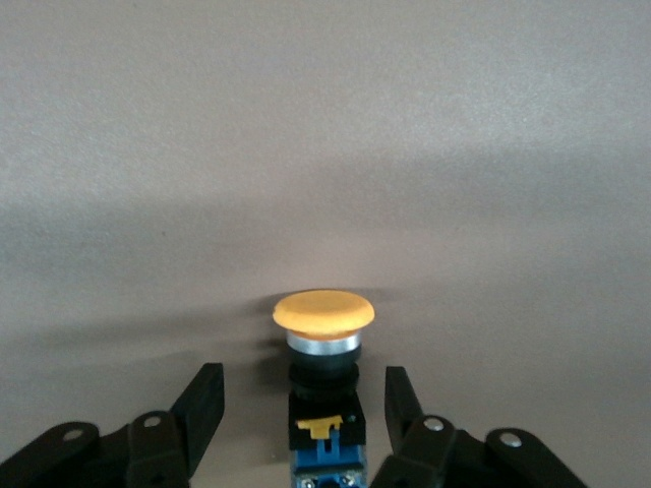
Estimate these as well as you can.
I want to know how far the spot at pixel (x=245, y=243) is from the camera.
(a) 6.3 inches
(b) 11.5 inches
(a)
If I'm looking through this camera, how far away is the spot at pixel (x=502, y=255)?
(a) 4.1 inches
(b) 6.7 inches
(b)
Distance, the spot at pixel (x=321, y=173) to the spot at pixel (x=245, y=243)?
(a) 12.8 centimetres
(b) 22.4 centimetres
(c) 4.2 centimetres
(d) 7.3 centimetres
(c)
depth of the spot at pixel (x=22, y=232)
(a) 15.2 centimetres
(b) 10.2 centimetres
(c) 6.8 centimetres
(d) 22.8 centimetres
(a)
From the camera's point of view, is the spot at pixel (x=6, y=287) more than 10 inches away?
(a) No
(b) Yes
(a)
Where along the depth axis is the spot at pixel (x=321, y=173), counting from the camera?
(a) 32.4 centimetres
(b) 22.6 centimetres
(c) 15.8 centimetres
(c)
